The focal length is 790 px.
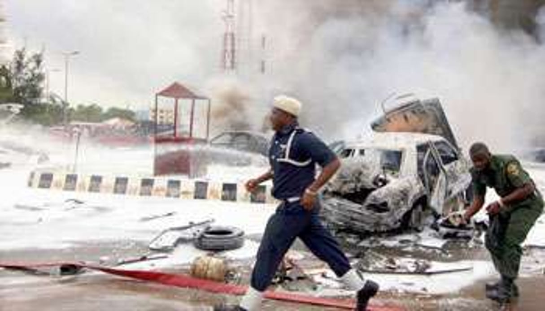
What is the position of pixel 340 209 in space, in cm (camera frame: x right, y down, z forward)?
(92, 74, 1072)

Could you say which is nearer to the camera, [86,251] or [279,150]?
[279,150]

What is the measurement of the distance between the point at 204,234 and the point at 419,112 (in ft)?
24.9

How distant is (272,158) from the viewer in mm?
6391

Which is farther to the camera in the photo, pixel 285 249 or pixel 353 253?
pixel 353 253

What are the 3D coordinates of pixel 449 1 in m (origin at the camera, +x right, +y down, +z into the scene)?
(6.83, -5.96, 30.48)

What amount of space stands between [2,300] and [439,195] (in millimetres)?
6756

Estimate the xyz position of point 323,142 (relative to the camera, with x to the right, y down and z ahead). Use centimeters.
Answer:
(39, -10, 615)

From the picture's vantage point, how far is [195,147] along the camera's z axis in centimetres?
1777

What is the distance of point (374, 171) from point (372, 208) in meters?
0.89

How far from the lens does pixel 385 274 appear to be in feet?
28.3

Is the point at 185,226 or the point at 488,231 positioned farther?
the point at 185,226

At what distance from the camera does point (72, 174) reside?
1595 cm

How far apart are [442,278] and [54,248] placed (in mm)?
4791

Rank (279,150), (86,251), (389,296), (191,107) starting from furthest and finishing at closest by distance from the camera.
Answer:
(191,107), (86,251), (389,296), (279,150)

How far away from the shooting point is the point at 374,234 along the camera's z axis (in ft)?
36.7

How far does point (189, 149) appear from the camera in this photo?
1706 cm

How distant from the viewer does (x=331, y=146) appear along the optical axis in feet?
67.9

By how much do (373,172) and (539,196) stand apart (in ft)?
13.7

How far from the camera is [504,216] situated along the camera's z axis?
23.6 ft

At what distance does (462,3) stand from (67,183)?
19274 mm

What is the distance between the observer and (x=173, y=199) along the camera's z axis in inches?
588

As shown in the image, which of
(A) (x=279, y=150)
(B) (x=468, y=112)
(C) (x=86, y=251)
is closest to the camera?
(A) (x=279, y=150)
